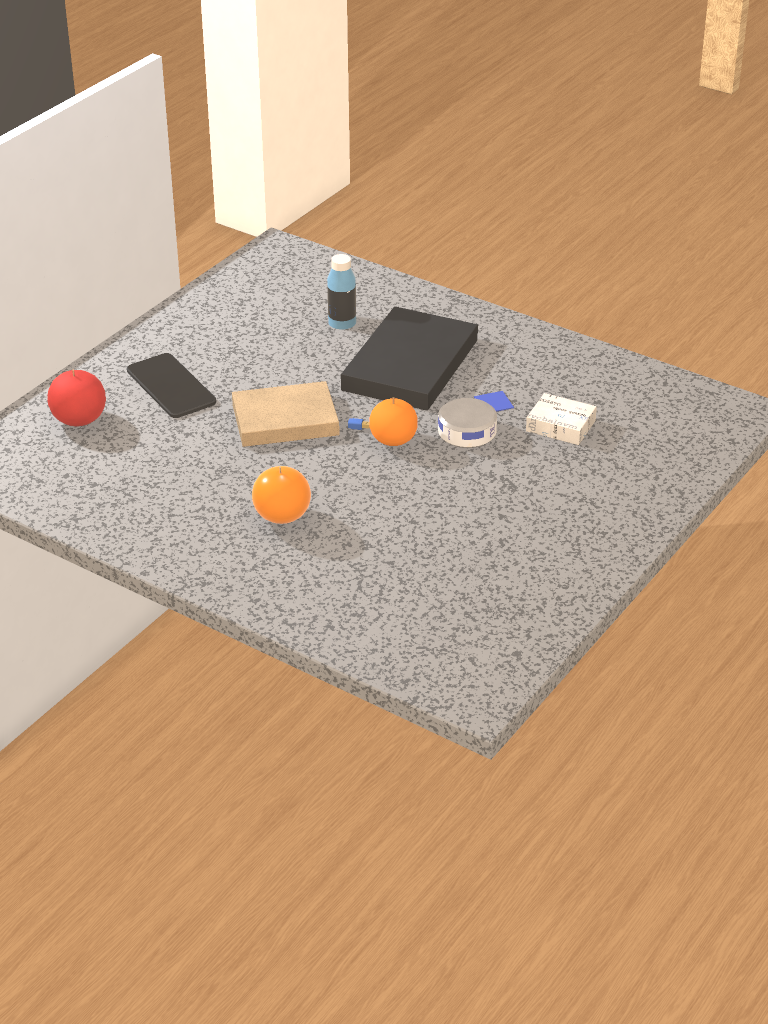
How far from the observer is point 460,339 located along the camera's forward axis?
291.3cm

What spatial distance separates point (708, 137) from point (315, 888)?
299.5 cm

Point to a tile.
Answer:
(496,400)

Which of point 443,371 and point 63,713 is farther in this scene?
point 63,713

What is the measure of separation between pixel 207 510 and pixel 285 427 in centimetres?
19.4

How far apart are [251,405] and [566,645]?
65.7 cm

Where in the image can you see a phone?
[171, 385]

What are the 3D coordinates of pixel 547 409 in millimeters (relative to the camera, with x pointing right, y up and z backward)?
(238, 149, -2770)

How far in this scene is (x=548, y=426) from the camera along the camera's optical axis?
2748mm

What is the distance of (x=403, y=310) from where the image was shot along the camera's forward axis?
2.980 meters

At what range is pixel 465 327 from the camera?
2940 millimetres

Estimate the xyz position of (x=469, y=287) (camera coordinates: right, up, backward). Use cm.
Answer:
(21.6, 56.8, -481.7)

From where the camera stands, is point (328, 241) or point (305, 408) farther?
point (328, 241)

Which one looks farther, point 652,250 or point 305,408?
point 652,250

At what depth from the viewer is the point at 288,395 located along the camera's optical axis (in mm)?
2805

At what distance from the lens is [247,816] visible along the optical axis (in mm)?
3385

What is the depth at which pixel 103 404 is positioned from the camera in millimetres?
2769

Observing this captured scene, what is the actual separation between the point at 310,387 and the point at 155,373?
246 millimetres

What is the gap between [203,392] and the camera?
2.841 meters
